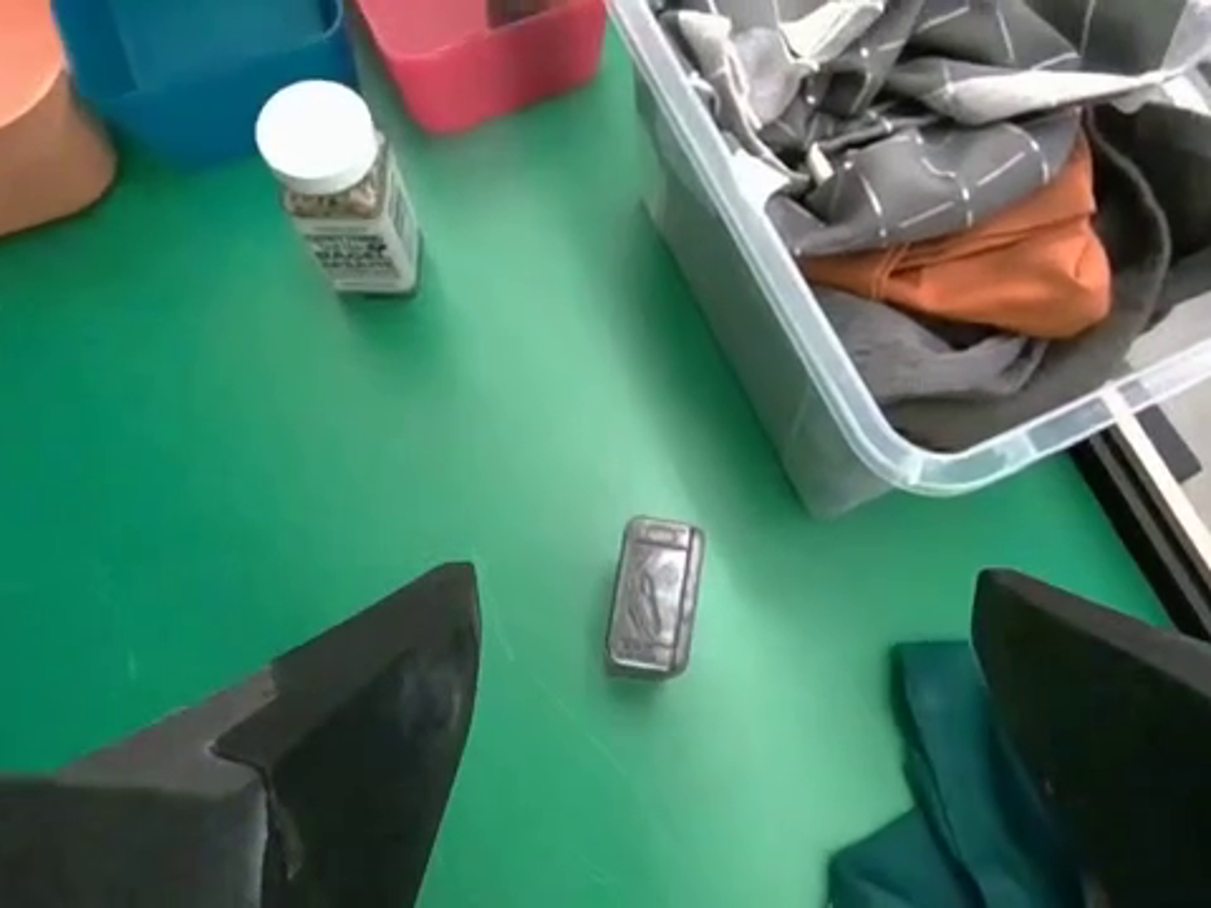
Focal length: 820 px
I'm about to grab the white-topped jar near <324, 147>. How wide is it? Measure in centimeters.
4.8
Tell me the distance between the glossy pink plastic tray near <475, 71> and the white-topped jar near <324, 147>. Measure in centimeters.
12.9
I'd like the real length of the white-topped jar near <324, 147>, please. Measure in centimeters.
10.8
